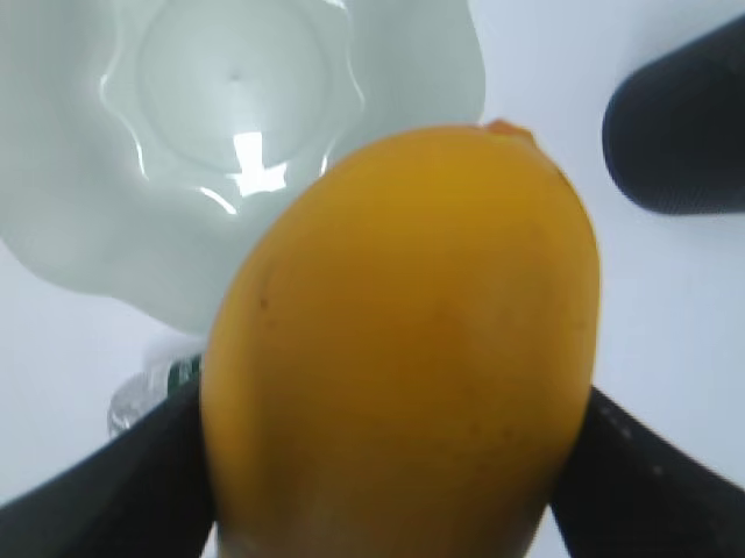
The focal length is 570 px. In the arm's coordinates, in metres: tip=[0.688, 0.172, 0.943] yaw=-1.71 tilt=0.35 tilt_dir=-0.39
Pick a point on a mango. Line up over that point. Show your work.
Mango: pixel (406, 313)
Going straight down, the gripper lands at: (385, 427)
Offset right in the picture ≈ -0.002 m
Offset up in the picture ≈ 0.029 m
Picture right, in the arm's axes = (cos(yaw), sin(yaw)) = (cos(-1.71), sin(-1.71)) = (-0.139, -0.990)
Picture up, in the arm's axes = (-sin(yaw), cos(yaw)) = (0.990, -0.139)
Move = offset right × picture right + offset up × picture up = -0.002 × (-0.139, -0.990) + 0.029 × (0.990, -0.139) = (0.029, -0.002) m
New position = tip + move = (0.688, 0.172) + (0.029, -0.002) = (0.717, 0.170) m
Length of the move = √(0.029² + (-0.002)²) = 0.029 m
Lined up to begin with (within 0.02 m)? 0.029 ≥ 0.02, so no
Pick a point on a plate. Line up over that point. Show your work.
Plate: pixel (233, 81)
Going straight down, the gripper lands at: (385, 427)
Offset right in the picture ≈ -0.056 m
Offset up in the picture ≈ 0.114 m
Picture right, in the arm's axes = (cos(yaw), sin(yaw)) = (cos(-1.71), sin(-1.71)) = (-0.139, -0.990)
Picture up, in the arm's axes = (-sin(yaw), cos(yaw)) = (0.990, -0.139)
Move = offset right × picture right + offset up × picture up = -0.056 × (-0.139, -0.990) + 0.114 × (0.990, -0.139) = (0.121, 0.040) m
New position = tip + move = (0.688, 0.172) + (0.121, 0.040) = (0.809, 0.212) m
Length of the move = √(0.121² + 0.040²) = 0.127 m
Lined up to begin with (within 0.02 m)? 0.127 ≥ 0.02, so no
